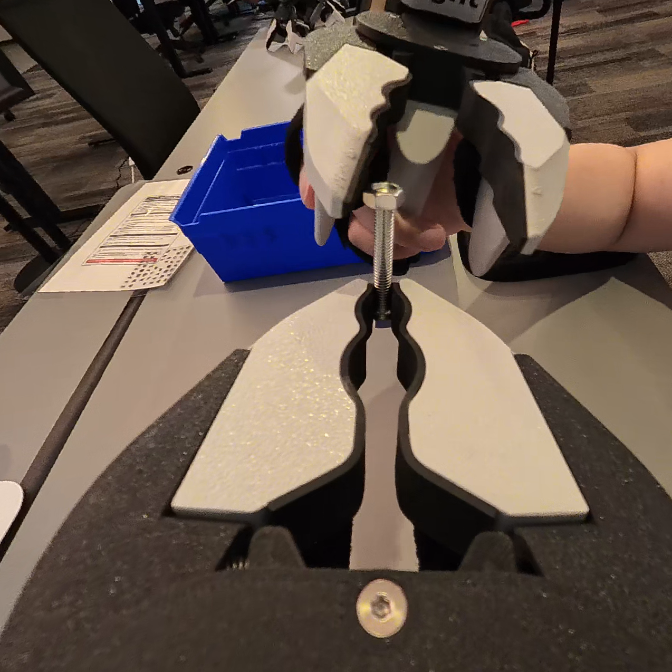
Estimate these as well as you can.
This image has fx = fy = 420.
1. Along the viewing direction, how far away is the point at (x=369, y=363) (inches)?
Its depth is about 15.8 inches.
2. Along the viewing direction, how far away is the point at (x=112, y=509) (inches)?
Its depth is about 2.7 inches.
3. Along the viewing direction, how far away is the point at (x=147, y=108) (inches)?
Its depth is about 46.7 inches.
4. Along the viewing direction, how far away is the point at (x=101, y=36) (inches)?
Its depth is about 44.5 inches.
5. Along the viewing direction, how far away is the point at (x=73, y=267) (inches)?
Its depth is about 25.6 inches.
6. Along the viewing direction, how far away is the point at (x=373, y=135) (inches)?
Its depth is about 4.2 inches.
